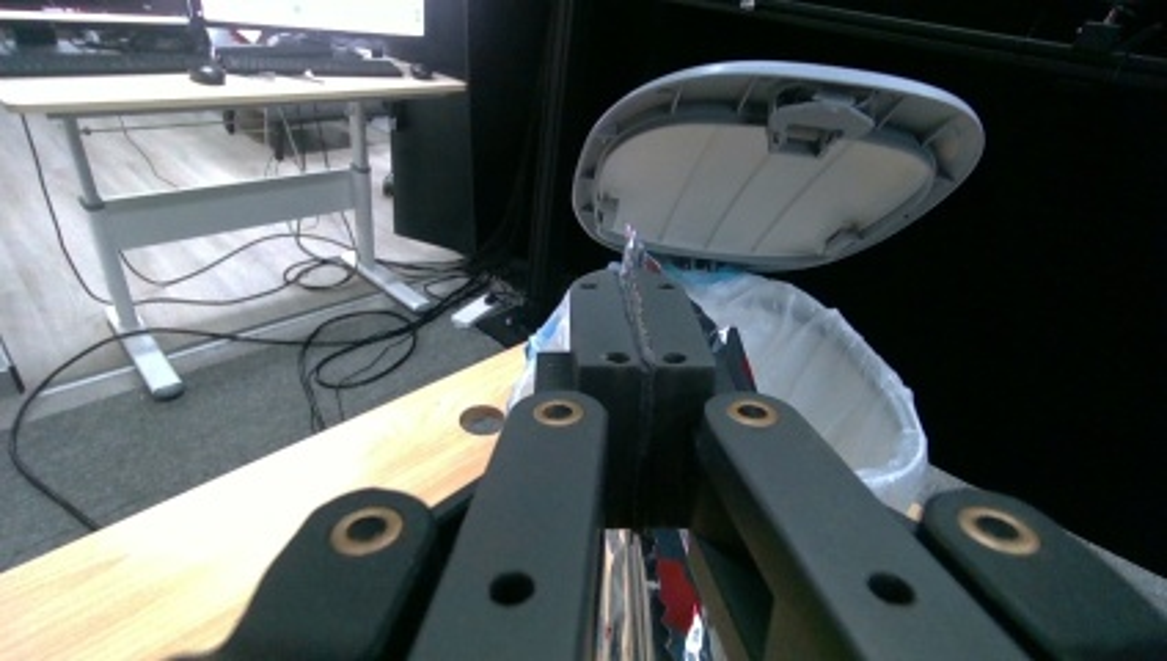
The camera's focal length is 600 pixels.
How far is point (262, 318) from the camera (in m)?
1.869
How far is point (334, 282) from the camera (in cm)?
211.4
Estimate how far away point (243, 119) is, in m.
3.314
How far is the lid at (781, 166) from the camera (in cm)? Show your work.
Physical size ≈ 18.6 cm
Edges: (585, 150), (960, 181)
Apparent size = √((960 − 585)² + (181 − 150)²) = 376 px
Depth = focal length × physical size ÷ apparent size = 600 × 18.6 ÷ 376 = 29.7 cm
